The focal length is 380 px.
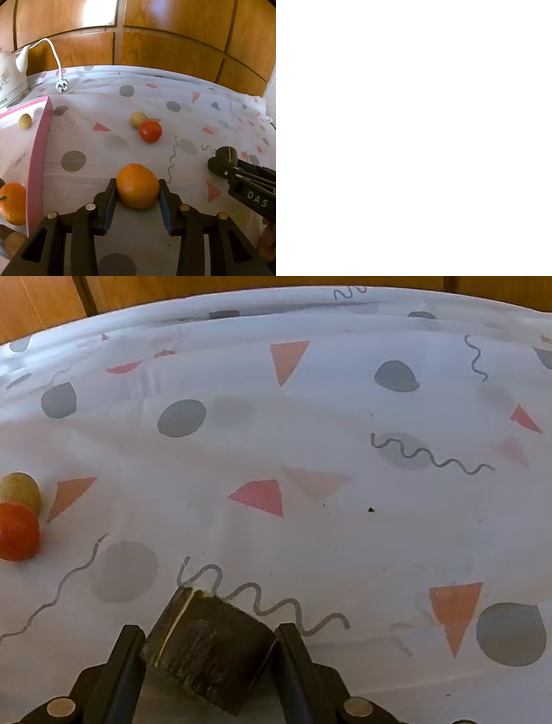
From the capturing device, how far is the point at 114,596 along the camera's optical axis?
0.136m

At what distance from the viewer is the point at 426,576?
0.136 m

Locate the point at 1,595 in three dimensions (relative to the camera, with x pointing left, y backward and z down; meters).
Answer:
(0.120, -0.134, 0.042)

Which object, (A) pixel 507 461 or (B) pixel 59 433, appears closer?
(A) pixel 507 461

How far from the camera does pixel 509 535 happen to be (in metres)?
0.147

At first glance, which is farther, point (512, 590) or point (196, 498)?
point (196, 498)

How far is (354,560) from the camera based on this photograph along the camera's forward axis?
0.471ft

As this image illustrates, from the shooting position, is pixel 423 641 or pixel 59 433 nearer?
pixel 423 641

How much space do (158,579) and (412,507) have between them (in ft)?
0.365

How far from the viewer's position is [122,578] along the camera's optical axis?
0.143 meters

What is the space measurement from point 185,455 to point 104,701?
0.144 m

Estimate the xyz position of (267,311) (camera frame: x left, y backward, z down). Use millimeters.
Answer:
(1, -339, -183)

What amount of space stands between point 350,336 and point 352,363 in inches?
0.75

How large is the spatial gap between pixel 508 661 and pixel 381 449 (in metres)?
0.118

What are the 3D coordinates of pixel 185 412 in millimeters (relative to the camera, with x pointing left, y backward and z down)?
(54, -222, -54)

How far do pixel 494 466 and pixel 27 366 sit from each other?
0.427m

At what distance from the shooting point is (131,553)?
0.500ft

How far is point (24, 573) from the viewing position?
0.473 feet

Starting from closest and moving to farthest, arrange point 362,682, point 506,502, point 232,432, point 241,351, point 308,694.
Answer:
point 308,694 < point 362,682 < point 506,502 < point 232,432 < point 241,351

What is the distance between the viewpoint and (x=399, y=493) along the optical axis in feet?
0.550

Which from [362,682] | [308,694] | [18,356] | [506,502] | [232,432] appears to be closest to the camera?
[308,694]

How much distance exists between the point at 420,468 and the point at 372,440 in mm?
30

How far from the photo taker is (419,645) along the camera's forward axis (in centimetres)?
11.6
